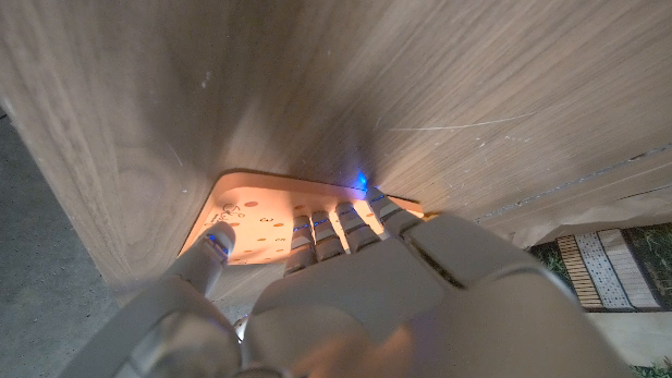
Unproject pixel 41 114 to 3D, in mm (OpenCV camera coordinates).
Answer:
(-99, -23, 78)

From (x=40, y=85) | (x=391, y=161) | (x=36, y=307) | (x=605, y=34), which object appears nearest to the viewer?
(x=40, y=85)

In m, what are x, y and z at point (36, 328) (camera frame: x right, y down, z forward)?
(-0.668, 0.286, 0.511)

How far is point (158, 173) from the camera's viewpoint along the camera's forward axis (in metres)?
0.12

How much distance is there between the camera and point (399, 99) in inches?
4.18

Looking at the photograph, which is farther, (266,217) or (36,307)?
(36,307)

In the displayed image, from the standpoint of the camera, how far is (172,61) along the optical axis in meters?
0.07

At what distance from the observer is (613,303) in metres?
0.50

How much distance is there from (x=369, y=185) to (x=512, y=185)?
0.15 m

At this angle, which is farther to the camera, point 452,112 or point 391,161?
point 391,161

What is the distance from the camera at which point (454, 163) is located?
17.2cm

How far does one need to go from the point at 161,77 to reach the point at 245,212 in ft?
0.27

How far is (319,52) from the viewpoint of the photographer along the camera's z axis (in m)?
0.08

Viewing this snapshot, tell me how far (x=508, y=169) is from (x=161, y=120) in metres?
0.23

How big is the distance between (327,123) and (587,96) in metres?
0.14

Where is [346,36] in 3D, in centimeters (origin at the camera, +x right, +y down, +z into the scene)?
(0.3, -4.4, 7.7)

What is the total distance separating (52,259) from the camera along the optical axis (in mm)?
536

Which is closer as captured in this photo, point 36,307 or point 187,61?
point 187,61

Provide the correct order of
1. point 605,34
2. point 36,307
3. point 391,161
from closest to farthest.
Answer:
point 605,34
point 391,161
point 36,307

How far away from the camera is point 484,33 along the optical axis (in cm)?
8.7

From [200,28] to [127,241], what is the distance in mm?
180

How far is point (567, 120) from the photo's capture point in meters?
0.15

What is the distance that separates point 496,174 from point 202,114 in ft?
0.69
